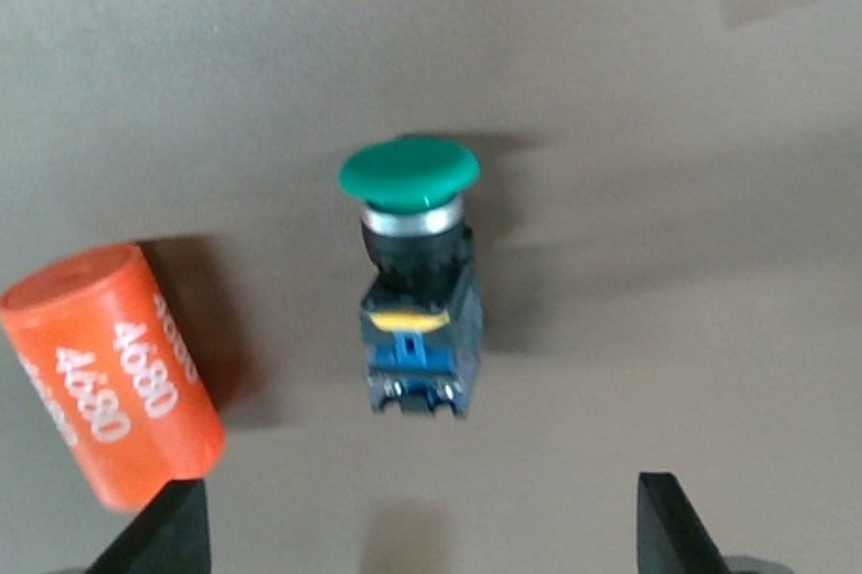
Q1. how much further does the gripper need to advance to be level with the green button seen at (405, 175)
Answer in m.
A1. 0.036 meters

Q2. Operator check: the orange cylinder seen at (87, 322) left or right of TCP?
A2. left

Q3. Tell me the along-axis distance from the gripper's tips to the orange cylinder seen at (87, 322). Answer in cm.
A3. 6.3 centimeters

